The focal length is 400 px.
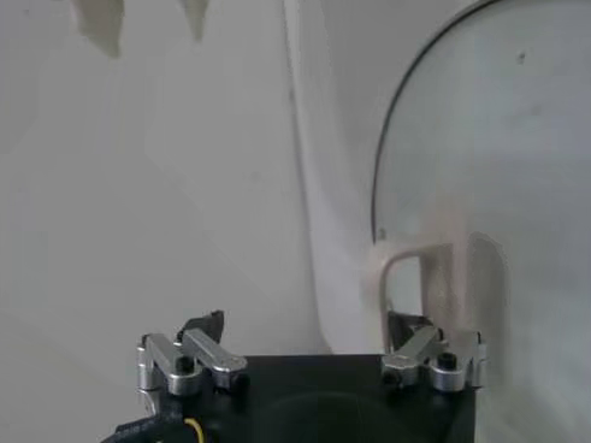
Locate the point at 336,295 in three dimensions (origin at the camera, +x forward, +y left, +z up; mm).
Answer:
(498, -51, -93)

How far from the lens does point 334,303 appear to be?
20.36 inches

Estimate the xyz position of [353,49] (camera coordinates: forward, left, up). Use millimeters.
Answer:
(334, -48, 144)

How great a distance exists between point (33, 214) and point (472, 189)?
53.5 cm

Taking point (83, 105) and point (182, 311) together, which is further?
point (182, 311)

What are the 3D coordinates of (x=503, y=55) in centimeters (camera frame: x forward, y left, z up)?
(17.9, -9.3, 7.4)

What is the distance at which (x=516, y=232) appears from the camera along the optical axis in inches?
7.43

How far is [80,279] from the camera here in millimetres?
542

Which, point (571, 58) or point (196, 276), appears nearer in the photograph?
point (571, 58)

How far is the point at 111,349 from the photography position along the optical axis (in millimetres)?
569

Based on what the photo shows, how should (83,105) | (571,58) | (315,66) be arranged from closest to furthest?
(571,58)
(315,66)
(83,105)

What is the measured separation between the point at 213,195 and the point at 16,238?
10.58 inches

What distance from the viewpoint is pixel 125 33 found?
0.495 m

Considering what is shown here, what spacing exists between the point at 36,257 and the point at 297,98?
0.415 metres

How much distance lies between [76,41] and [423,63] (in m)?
0.449

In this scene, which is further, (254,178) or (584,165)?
(254,178)

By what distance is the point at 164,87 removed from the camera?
1.700 feet

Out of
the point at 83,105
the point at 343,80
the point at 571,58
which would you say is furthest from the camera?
the point at 83,105

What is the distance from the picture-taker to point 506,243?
197 mm

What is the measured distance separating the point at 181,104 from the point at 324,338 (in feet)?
1.364

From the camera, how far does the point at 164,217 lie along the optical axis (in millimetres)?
550

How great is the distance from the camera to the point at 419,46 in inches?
9.47

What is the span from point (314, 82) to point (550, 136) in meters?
0.324
